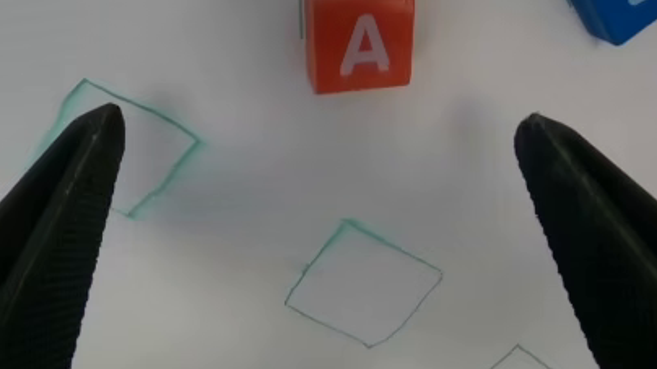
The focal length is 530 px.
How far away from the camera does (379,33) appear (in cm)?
15.2

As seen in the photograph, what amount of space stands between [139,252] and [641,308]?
6.25 inches

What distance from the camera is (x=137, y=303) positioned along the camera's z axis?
8.08 inches

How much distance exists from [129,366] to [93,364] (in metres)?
0.015

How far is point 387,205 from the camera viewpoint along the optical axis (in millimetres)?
207

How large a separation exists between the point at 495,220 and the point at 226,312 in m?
0.116

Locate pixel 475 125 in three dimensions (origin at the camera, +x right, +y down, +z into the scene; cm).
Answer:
(5.3, -2.2, 19.6)

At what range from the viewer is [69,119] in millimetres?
159

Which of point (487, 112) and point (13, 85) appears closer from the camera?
point (13, 85)

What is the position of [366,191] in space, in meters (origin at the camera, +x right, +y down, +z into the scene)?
(0.014, 0.002, 0.201)

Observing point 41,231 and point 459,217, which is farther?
point 459,217

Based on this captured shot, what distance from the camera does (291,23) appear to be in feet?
0.526

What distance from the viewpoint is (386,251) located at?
219mm

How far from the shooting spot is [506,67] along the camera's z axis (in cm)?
18.6

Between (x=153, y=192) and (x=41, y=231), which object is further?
(x=153, y=192)

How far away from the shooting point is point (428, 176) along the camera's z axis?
0.667 ft

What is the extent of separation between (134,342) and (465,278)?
14.4 cm

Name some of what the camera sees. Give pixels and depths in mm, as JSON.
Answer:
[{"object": "block", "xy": [358, 38], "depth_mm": 151}]
